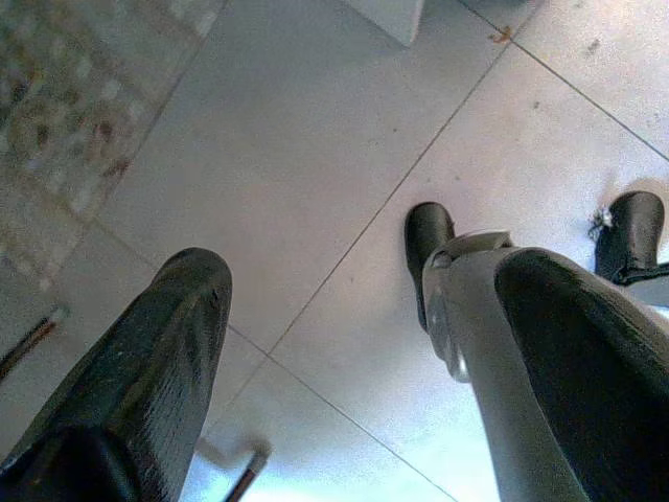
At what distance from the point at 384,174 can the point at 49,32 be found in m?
0.554

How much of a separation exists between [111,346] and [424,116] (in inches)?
22.71

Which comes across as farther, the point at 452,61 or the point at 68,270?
the point at 68,270

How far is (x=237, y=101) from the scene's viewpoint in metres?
0.614

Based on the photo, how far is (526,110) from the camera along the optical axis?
56.3cm

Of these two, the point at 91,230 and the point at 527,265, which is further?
the point at 91,230

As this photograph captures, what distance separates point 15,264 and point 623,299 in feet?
2.868

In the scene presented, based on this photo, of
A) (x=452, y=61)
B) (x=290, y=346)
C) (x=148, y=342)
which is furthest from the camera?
(x=290, y=346)

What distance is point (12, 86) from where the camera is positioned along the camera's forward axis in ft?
2.148

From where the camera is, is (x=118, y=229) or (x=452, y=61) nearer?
(x=452, y=61)

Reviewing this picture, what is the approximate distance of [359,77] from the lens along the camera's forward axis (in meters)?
0.583

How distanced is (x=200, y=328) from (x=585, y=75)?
637 millimetres

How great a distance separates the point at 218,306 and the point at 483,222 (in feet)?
1.838

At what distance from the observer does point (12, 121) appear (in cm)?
66.5

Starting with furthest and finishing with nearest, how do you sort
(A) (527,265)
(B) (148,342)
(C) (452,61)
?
1. (C) (452,61)
2. (A) (527,265)
3. (B) (148,342)

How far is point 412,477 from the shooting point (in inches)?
27.39

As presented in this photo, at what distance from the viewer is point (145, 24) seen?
612mm

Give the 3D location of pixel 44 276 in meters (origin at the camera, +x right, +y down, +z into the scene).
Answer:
(-0.498, 0.045, 0.705)

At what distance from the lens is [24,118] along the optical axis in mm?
662

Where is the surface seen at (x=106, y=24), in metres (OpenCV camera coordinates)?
(-0.346, -0.338, 0.619)

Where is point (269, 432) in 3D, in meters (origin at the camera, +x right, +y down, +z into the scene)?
(-0.115, 0.310, 0.708)

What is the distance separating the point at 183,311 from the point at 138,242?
67.2 centimetres

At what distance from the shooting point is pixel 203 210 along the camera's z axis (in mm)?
650
